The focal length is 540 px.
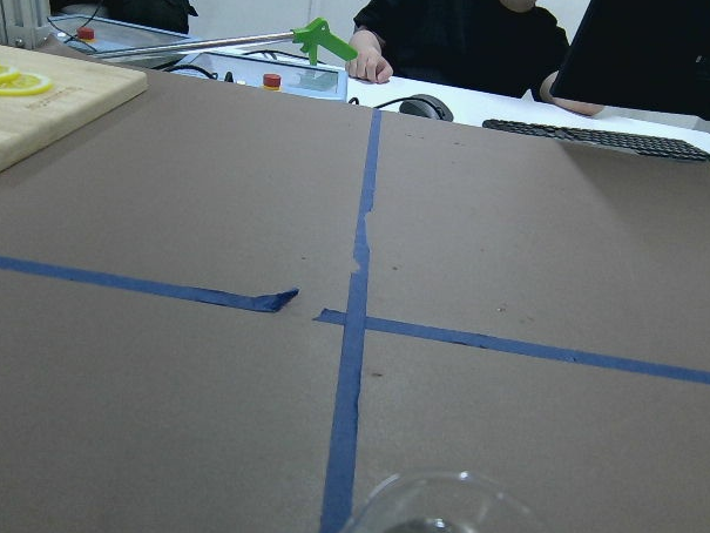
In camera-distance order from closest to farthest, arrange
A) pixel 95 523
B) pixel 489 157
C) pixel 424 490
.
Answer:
pixel 95 523, pixel 424 490, pixel 489 157

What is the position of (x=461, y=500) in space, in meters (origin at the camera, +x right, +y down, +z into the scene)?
(0.039, 0.085, 0.196)

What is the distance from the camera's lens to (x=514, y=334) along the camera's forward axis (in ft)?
0.956

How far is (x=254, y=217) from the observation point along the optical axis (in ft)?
1.163

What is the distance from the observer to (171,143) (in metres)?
0.438

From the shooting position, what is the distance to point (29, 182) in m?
0.344

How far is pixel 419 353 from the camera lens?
0.264 meters

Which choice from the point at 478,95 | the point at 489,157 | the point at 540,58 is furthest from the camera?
the point at 540,58

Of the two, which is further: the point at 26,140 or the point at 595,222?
the point at 595,222

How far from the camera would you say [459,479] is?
0.205 meters

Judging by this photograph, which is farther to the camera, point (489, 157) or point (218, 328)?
point (489, 157)

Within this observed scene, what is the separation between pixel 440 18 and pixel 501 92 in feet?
0.761

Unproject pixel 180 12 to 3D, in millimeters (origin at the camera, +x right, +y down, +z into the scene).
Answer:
(-443, -644, 1373)

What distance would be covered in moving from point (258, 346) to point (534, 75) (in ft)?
4.227

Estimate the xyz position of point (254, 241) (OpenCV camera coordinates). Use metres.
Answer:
(-0.061, -0.015, 0.328)

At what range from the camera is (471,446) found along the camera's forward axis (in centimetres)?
21.9

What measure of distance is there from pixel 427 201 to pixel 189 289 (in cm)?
21.2

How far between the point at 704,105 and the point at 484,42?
2.244 feet

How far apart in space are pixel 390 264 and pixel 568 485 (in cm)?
16.1

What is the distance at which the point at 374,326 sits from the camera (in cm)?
27.7

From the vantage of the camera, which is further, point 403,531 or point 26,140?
point 26,140

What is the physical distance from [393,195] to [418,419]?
228 millimetres

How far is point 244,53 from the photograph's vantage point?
3.322 feet
